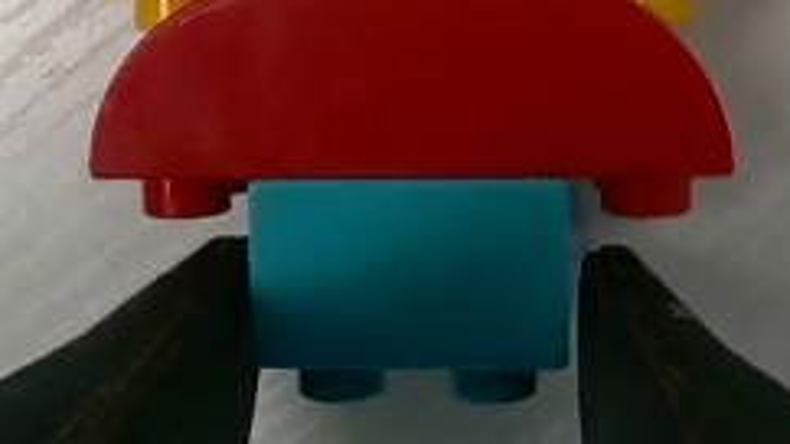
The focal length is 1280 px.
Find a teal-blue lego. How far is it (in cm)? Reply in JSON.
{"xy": [380, 275], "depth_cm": 12.4}
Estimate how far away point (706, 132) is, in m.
0.120
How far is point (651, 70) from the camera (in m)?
0.119
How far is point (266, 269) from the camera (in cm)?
12.5
